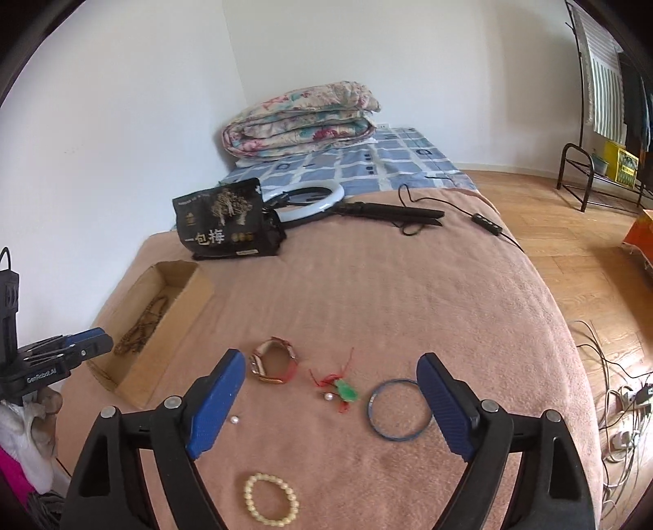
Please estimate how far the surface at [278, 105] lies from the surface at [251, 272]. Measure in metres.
Best guess: 0.894 metres.

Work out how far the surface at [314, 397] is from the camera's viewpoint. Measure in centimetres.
25.7 centimetres.

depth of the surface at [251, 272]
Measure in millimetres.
Maybe 446 millimetres.

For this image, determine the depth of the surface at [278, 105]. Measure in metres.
Close to 0.893 metres.

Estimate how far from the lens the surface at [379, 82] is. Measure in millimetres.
Its depth is about 1123 millimetres.

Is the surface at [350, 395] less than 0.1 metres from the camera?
no

